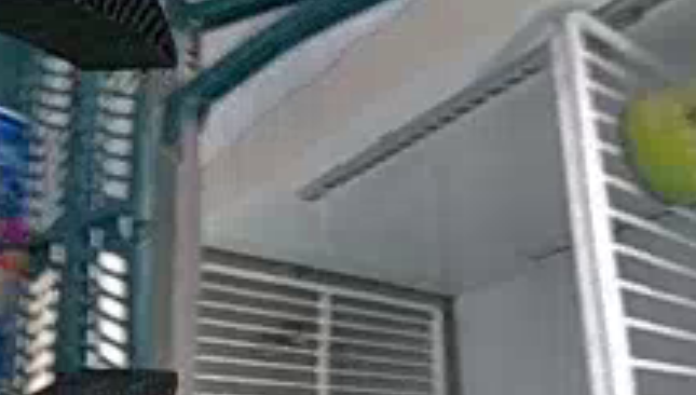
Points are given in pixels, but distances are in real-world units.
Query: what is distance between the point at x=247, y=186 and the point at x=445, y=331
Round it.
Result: They're about 39 centimetres apart.
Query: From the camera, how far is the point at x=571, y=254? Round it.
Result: Close to 74 centimetres.
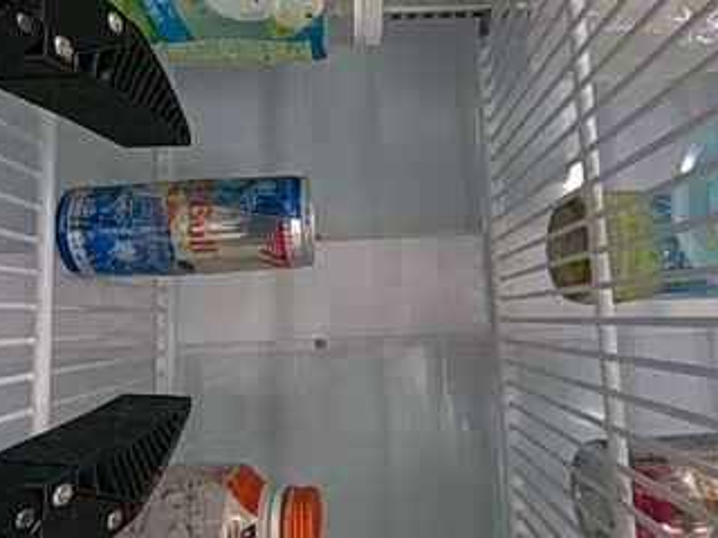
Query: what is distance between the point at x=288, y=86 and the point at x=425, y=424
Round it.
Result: They're about 32 centimetres apart.
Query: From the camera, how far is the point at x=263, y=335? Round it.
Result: Close to 41 centimetres.
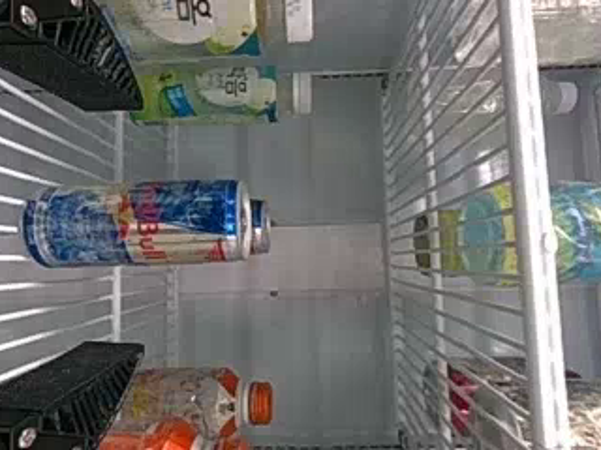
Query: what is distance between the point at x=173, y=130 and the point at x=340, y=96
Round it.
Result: They're about 23 centimetres apart.
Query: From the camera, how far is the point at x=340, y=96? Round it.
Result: Close to 54 centimetres.
